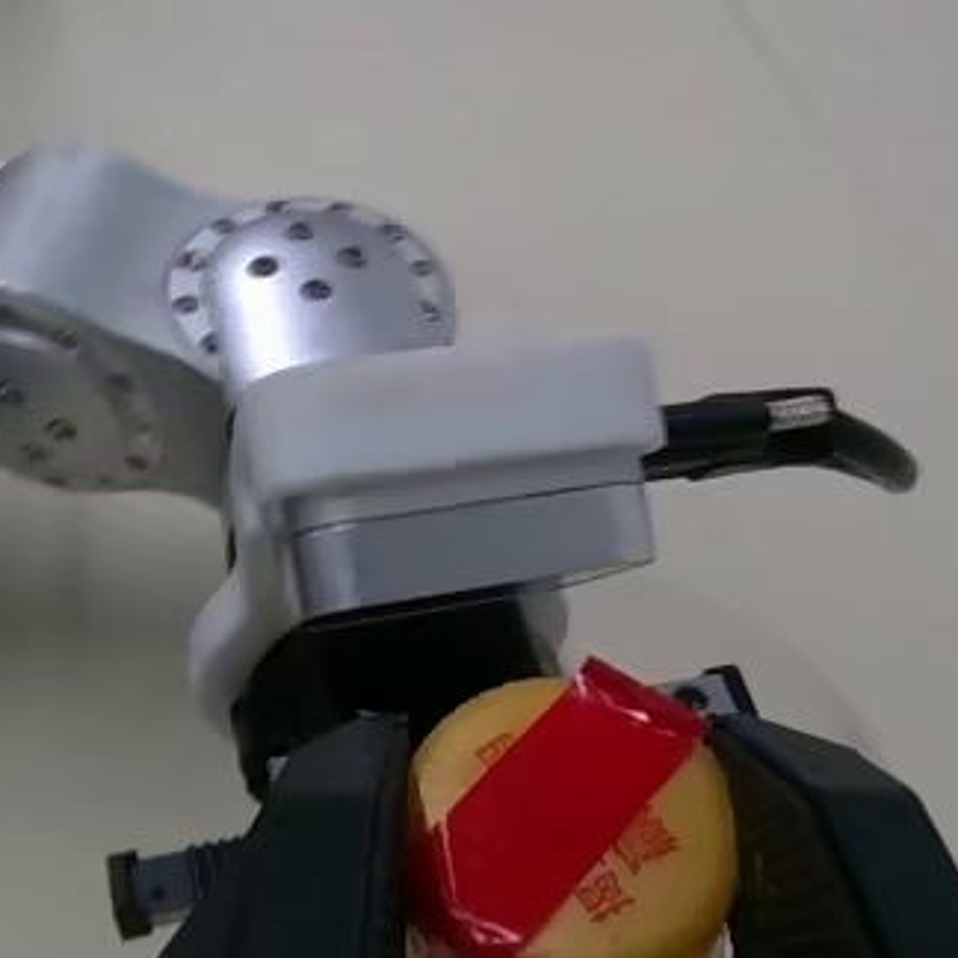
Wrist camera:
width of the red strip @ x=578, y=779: 1.0 centimeters
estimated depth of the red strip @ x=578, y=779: 8.9 centimeters
